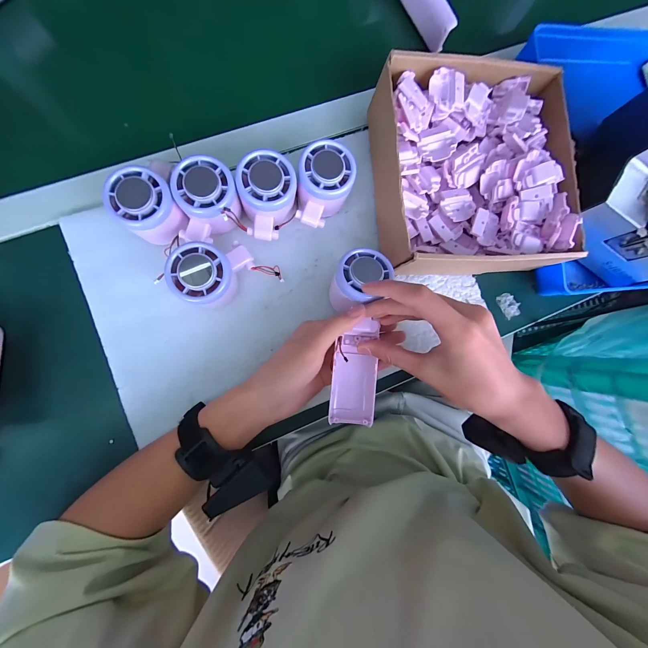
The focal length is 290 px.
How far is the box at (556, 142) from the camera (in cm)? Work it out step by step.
Edge pixels: (469, 55), (469, 275)
Physical size ≈ 23.9 cm
Size in the image = 275 - 55 = 220 px
Distance = focal length · physical size / size in the image = 290 · 23.9 / 220 = 31.5 cm
